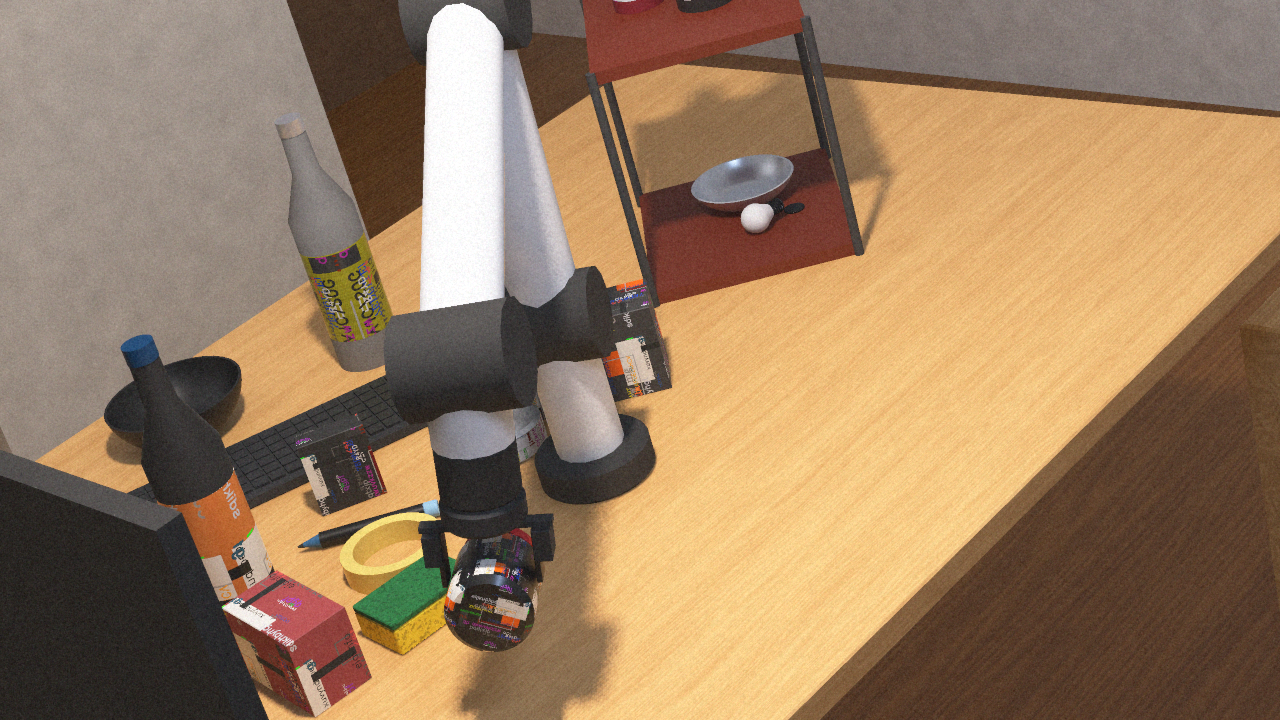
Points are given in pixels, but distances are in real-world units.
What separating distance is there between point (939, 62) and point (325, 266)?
298.0 cm

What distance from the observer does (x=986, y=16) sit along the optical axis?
499.1 cm

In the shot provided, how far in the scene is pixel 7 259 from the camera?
3.576 m

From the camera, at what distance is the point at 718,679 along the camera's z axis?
1.837m

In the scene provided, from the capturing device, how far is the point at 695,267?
2484 millimetres

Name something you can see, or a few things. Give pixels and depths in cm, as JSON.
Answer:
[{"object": "box", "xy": [297, 642], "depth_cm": 190.5}, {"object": "sponge", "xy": [405, 607], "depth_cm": 198.9}]

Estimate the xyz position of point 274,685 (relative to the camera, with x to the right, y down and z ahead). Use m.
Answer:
(-0.327, 0.292, 1.977)

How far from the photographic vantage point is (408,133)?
5.735m

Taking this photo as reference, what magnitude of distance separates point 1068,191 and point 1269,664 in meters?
0.974

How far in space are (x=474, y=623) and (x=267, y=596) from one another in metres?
0.281

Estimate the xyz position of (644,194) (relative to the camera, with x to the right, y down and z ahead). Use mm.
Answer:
(5, -202, 2694)

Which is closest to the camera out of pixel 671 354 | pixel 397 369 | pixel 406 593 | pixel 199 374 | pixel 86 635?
pixel 86 635

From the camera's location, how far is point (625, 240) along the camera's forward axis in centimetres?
262.8

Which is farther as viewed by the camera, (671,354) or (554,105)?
(554,105)

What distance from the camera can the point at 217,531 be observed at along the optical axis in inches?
80.10

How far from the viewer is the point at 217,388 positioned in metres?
2.511

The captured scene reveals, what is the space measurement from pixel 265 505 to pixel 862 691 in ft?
4.120

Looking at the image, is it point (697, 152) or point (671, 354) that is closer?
point (671, 354)
